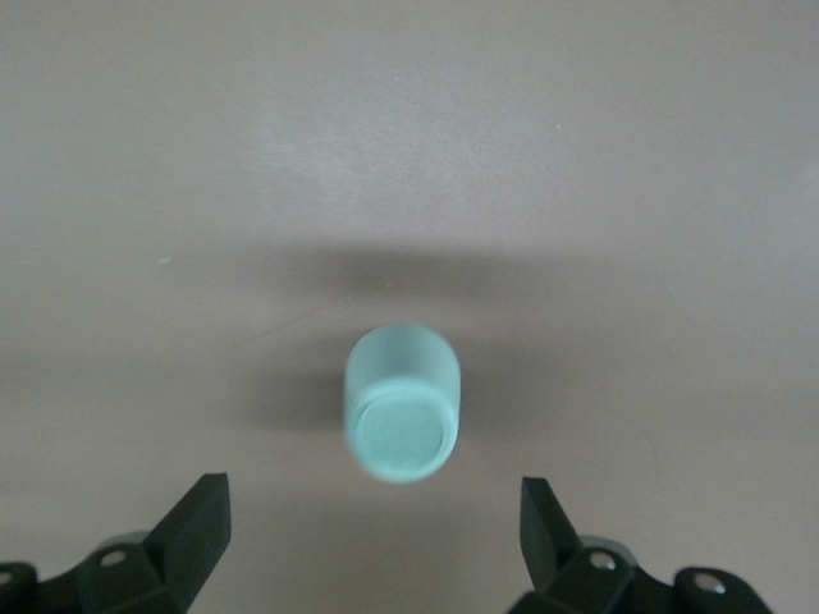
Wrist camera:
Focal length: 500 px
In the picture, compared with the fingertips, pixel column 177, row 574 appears lower.
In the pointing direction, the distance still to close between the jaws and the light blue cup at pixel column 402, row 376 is 7.8 centimeters.
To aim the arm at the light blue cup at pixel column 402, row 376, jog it 0.7 centimeters to the right and 1.8 centimeters up.
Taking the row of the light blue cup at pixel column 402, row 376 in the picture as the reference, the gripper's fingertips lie below it.
